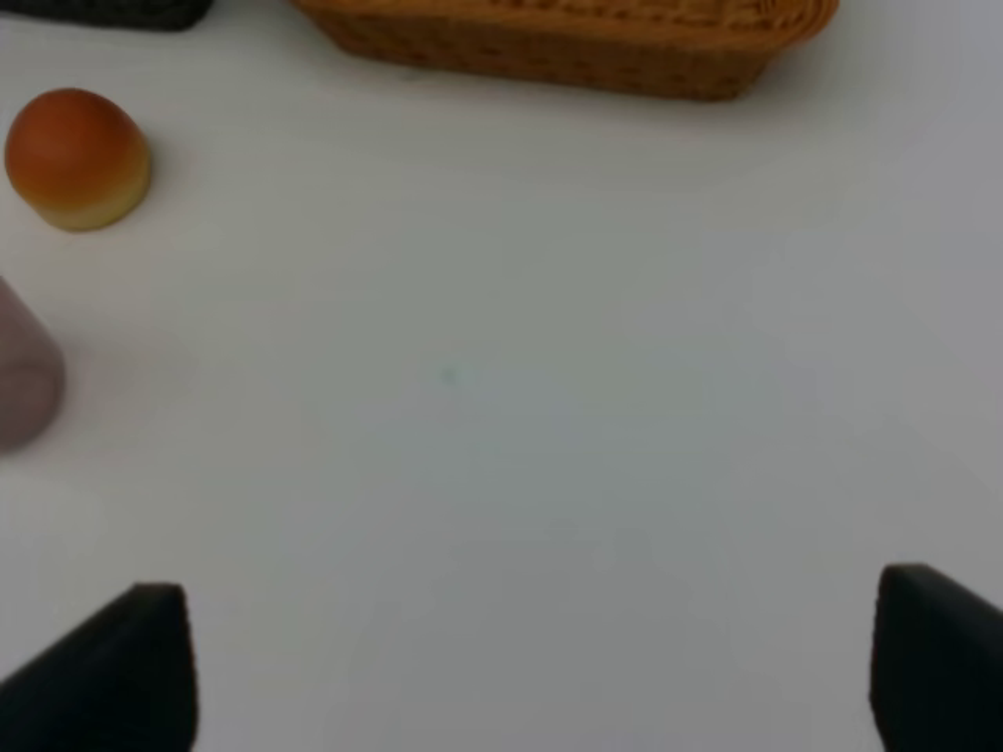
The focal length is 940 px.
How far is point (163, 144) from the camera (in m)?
0.499
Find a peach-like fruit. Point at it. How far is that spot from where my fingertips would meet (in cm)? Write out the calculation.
Where the fingertips would meet: pixel (537, 621), depth ≈ 12.0 cm
Peach-like fruit: pixel (79, 155), depth ≈ 44.9 cm
Ahead = object depth − fingertip depth = 44.9 − 12.0 = 32.9 cm
Right of the fingertips ≈ -20.3 cm
Down from the fingertips ≈ -13.6 cm
Straight-line distance = √(ahead² + right² + down²) = √(32.9² + (-20.3)² + (-13.6)²) = 41.0 cm
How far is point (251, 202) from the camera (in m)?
0.476
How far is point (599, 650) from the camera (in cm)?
35.6
